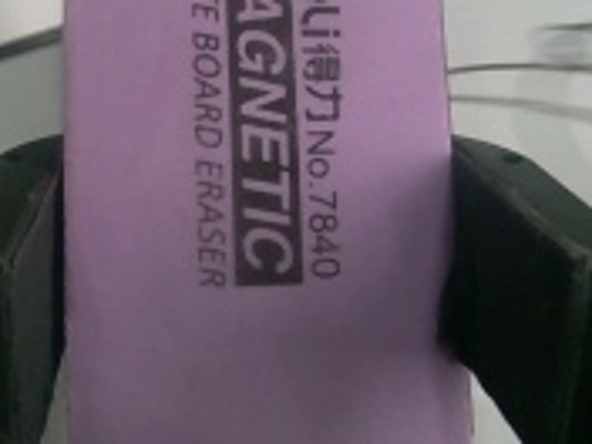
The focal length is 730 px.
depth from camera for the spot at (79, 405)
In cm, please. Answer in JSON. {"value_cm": 8.9}
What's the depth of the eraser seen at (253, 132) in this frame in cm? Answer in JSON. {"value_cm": 9.0}
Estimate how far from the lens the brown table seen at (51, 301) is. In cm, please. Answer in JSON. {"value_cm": null}
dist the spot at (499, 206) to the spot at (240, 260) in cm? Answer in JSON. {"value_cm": 3.1}
